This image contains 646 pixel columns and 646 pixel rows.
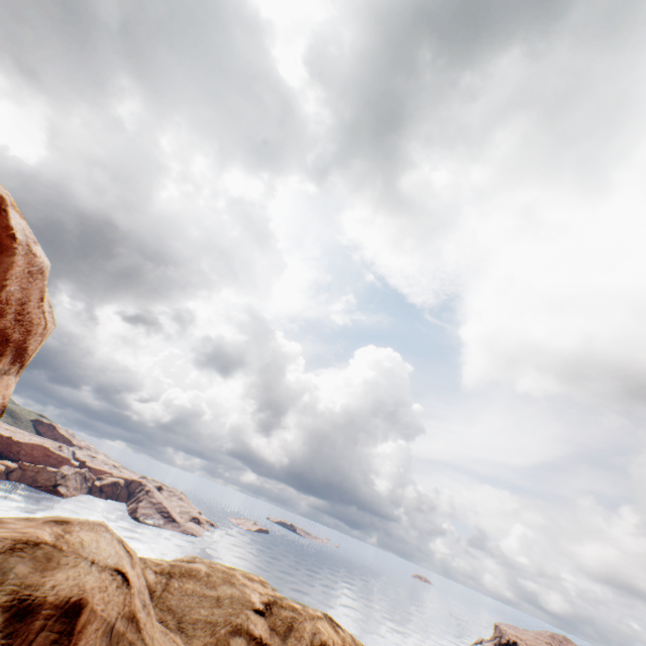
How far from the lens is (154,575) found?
633cm

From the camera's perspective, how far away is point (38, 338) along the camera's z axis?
195 inches

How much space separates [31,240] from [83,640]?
182 inches

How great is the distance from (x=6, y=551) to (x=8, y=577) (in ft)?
1.26

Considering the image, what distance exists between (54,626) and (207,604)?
12.4 ft

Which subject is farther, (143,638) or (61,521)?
(61,521)

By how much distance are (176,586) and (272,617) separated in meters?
1.96

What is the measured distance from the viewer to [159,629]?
14.5 ft

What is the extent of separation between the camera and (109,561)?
4.31m

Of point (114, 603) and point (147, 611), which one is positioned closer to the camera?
point (114, 603)

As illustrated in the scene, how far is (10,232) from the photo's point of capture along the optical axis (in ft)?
12.4

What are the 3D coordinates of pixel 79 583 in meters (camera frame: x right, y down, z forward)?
(-2.66, 2.85, 3.53)

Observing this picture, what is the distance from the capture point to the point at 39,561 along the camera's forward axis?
3604 mm

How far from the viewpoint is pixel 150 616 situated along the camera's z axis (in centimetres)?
444

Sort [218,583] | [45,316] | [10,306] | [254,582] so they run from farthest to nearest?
[254,582] > [218,583] > [45,316] > [10,306]

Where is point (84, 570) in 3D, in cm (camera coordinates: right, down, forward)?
(-280, 291, 379)

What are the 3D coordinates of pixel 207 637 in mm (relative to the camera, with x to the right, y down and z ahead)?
(-1846, 5023, 5160)

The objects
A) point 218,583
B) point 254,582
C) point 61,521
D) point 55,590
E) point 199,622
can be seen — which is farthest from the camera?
point 254,582

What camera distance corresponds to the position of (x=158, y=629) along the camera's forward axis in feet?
14.4

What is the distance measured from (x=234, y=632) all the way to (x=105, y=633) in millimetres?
2868

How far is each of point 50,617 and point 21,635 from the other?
0.22 metres

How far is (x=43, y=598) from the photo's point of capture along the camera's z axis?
3184mm

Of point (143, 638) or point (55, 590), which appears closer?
point (55, 590)
